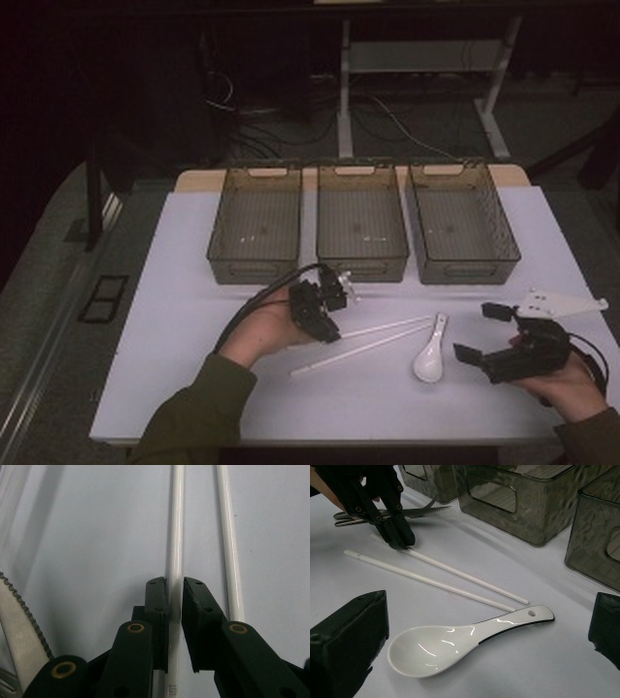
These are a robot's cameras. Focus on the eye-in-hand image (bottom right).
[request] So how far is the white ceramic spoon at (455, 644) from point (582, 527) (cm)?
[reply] Somewhere around 14.3 centimetres.
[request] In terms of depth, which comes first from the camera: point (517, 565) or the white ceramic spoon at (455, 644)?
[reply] That's the white ceramic spoon at (455, 644).
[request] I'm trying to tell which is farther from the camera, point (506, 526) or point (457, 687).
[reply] My answer is point (506, 526).
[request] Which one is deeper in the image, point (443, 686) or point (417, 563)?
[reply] Farther: point (417, 563)
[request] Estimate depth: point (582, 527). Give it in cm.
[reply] Depth: 17.5 centimetres.
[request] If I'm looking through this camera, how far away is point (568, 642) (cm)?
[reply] Approximately 16.0 centimetres.
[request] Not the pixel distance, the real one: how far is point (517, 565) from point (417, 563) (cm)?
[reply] Close to 11.8 centimetres.
